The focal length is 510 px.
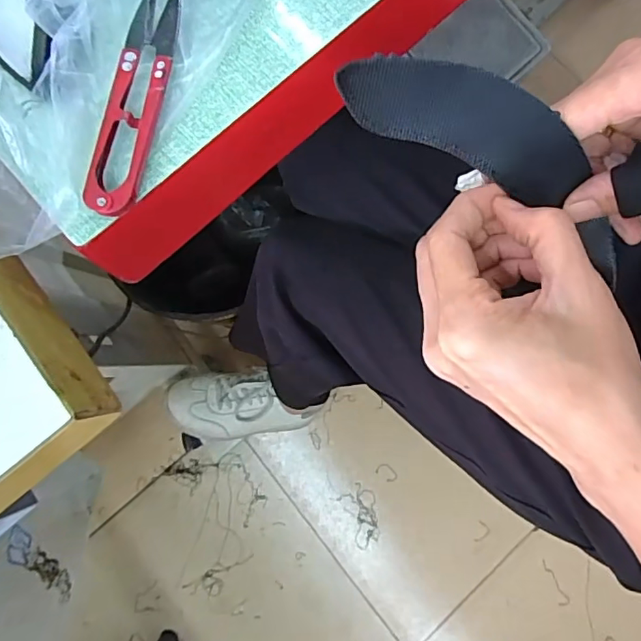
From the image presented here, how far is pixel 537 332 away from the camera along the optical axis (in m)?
0.19

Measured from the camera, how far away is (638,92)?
0.18 m

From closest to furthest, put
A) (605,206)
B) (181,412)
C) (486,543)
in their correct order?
(605,206), (181,412), (486,543)

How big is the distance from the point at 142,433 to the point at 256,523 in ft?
0.85

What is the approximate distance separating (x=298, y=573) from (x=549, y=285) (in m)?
0.89

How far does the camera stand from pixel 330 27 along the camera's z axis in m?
0.24

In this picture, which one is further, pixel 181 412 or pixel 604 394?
pixel 181 412

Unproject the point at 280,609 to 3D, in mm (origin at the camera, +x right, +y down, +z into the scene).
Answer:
(-57, 473, 971)

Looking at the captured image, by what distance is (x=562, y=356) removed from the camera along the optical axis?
0.19 meters

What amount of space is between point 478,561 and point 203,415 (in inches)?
21.35

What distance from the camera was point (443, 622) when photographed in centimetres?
95.2

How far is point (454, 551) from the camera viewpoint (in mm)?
952

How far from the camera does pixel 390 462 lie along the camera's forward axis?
0.98m

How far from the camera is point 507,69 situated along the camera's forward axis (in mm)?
907

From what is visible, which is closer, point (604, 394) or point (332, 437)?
point (604, 394)

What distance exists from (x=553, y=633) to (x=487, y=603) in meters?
0.12

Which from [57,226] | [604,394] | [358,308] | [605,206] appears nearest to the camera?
[604,394]

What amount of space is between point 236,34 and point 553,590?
3.311 feet

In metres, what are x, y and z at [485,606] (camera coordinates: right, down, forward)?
(0.289, 0.473, 0.944)

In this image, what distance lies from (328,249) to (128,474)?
0.73m

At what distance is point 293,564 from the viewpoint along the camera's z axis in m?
0.97

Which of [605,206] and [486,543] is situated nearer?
[605,206]

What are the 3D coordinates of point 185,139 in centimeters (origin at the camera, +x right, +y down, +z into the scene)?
(-6.4, -8.8, 24.2)
